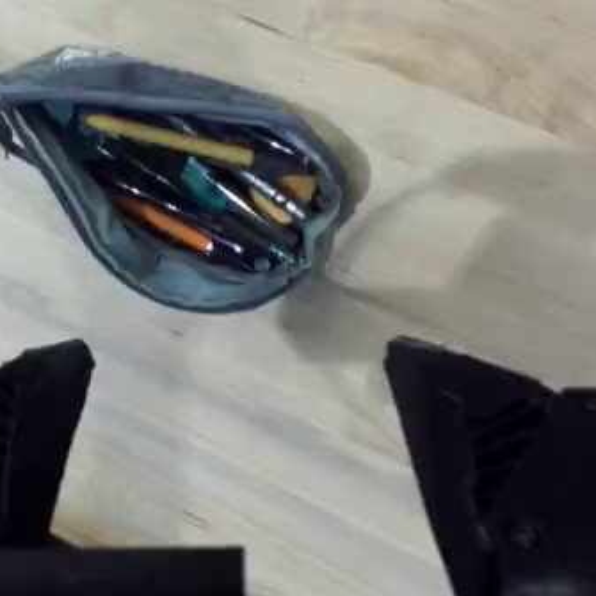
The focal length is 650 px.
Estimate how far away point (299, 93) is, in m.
0.412
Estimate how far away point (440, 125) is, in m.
0.393
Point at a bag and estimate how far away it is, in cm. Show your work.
Pixel: (77, 77)
Opposite edges: (133, 288), (191, 74)
Size in pixels = √((191 - 133)² + (288 - 74)²) = 222 px
True size ≈ 12.1 cm
Depth = focal length · true size / size in pixels = 650 · 12.1 / 222 = 35.4 cm
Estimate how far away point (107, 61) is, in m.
0.371
